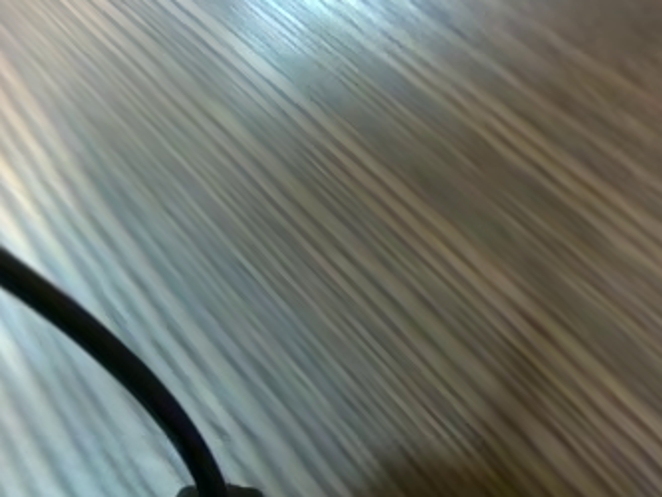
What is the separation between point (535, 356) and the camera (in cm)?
10.5

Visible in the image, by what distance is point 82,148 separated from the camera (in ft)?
0.48

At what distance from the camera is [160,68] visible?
14.3cm

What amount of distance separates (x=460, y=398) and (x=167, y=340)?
5.8 centimetres

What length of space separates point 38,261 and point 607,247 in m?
0.12

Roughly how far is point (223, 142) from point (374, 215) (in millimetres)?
37

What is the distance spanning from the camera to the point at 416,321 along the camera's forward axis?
0.368ft

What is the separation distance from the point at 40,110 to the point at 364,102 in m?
0.09

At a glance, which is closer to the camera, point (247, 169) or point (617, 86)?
point (617, 86)

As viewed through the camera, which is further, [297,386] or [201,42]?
[201,42]

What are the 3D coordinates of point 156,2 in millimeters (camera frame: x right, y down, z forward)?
(-41, -57, 147)

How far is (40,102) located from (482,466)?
0.13m

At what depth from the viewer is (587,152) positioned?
0.357 feet

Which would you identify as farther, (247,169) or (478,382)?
(247,169)

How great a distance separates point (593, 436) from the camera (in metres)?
0.10

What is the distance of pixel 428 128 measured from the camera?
0.389ft

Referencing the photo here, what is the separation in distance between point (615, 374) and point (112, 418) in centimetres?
9.3

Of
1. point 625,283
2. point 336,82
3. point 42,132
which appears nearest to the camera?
point 625,283

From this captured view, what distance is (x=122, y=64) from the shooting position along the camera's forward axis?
0.15m

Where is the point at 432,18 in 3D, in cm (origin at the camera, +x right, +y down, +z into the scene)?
(1.8, -4.1, 12.3)

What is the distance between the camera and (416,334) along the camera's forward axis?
0.11 meters

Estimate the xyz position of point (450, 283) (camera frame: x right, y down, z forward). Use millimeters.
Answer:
(19, 6, 112)

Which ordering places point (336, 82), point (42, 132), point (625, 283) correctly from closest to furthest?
1. point (625, 283)
2. point (336, 82)
3. point (42, 132)
